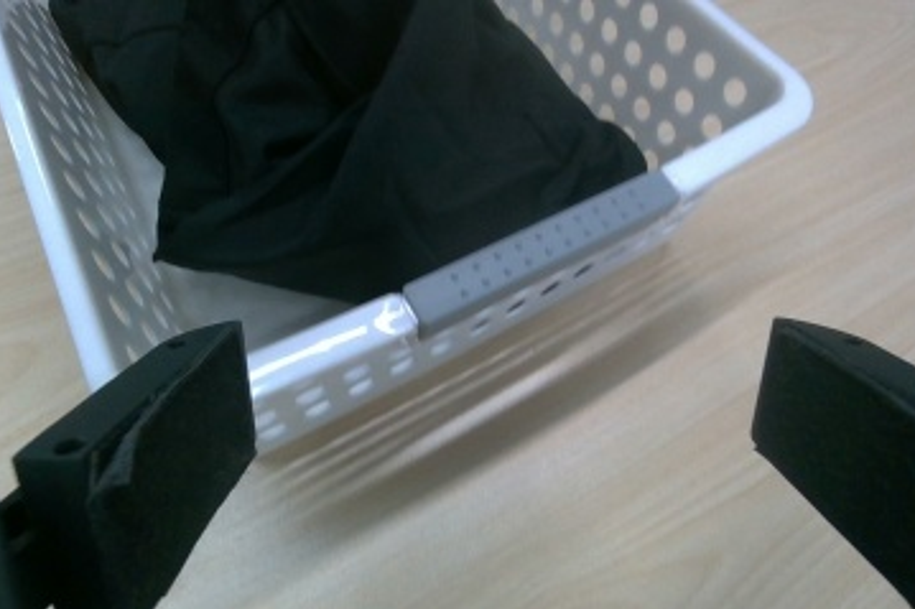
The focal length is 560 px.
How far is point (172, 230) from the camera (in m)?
0.169
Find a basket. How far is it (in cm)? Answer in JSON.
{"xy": [671, 72], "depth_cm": 20.6}
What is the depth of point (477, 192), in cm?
18.0
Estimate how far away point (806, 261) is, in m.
0.241
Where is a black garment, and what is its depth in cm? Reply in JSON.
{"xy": [368, 131], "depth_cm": 16.1}
